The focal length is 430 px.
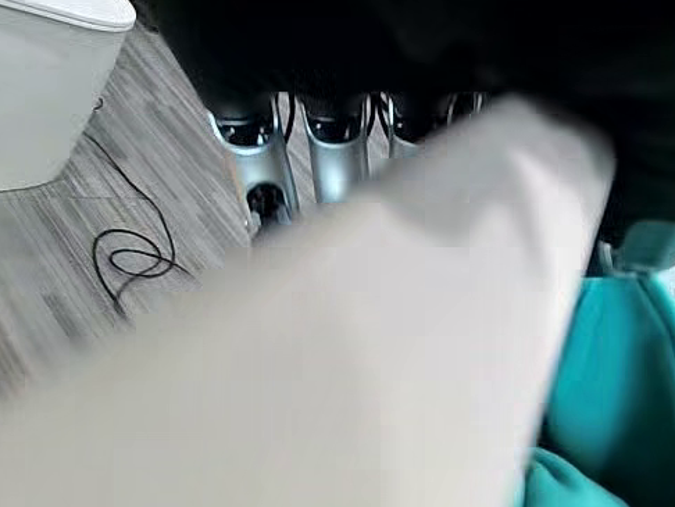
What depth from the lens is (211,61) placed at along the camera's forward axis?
2.78 inches

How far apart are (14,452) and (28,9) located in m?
0.845

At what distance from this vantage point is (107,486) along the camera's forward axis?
0.127ft

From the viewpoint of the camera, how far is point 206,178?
4.085 feet

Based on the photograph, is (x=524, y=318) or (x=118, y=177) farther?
(x=118, y=177)

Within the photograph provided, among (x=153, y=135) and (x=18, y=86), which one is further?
(x=153, y=135)

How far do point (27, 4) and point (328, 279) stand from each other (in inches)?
33.12

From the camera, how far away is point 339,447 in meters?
0.043

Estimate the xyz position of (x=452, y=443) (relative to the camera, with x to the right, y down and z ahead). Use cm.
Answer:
(1.6, 2.7, 5.7)

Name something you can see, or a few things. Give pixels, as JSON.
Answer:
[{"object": "teal garment", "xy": [631, 464]}]

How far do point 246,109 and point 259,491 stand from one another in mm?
85

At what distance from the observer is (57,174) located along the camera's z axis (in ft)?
3.198

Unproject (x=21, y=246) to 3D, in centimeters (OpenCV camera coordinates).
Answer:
(-54.6, -0.8, 83.4)

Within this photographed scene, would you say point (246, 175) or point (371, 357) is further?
point (246, 175)

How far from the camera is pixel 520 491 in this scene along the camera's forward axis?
0.267ft

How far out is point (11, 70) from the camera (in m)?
0.755

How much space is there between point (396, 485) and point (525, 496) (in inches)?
2.13

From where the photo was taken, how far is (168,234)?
40.43 inches
